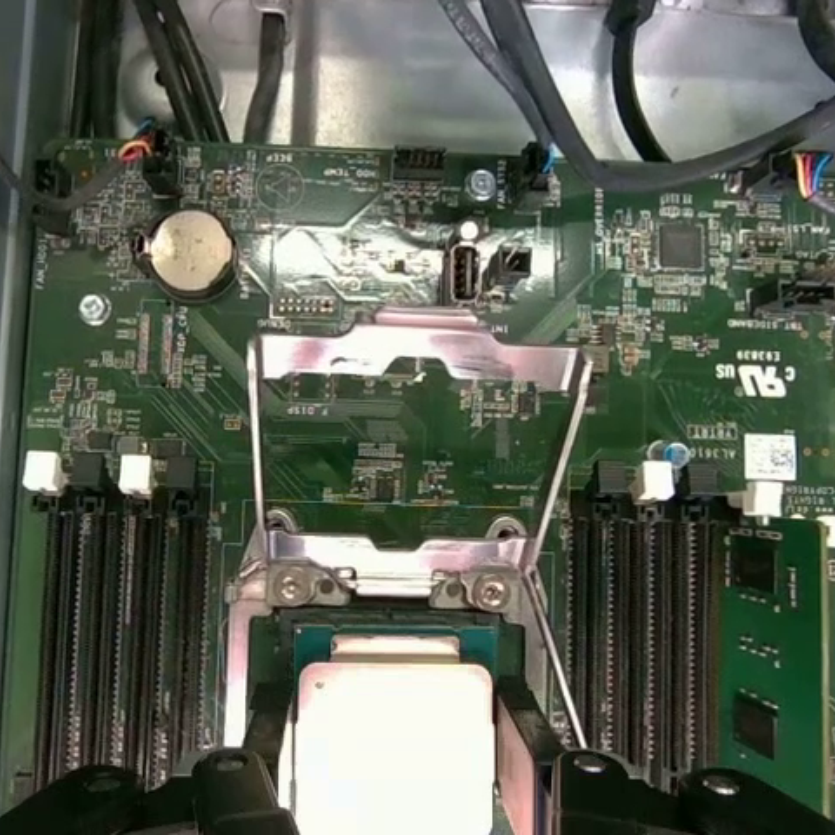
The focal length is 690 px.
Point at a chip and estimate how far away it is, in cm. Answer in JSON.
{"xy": [679, 239], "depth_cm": 17.5}
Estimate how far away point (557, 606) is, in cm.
16.5
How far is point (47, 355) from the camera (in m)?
0.168
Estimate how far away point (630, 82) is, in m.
0.182
